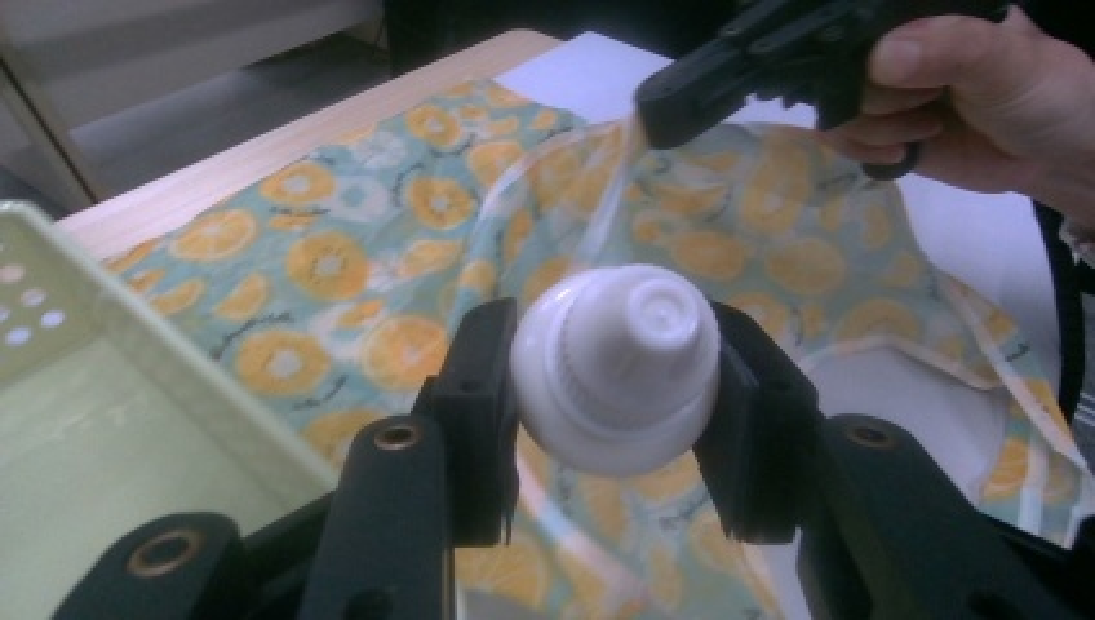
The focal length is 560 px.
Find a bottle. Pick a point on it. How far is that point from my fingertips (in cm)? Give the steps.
Where the fingertips would meet: at (595, 347), depth ≈ 11.4 cm
Bottle: at (613, 355), depth ≈ 7.1 cm
Forward = object depth - fingertip depth = 7.1 - 11.4 = -4.3 cm
Right of the fingertips ≈ -0.1 cm
Down from the fingertips ≈ -0.2 cm
Straight-line distance = √(forward² + right² + down²) = √((-4.3)² + (-0.1)² + (-0.2)²) = 4.3 cm
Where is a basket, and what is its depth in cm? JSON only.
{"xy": [138, 440], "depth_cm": 26.6}
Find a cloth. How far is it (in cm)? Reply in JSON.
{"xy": [440, 213], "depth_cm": 39.2}
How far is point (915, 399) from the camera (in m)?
0.307
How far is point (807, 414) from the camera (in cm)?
7.1
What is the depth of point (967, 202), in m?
0.433
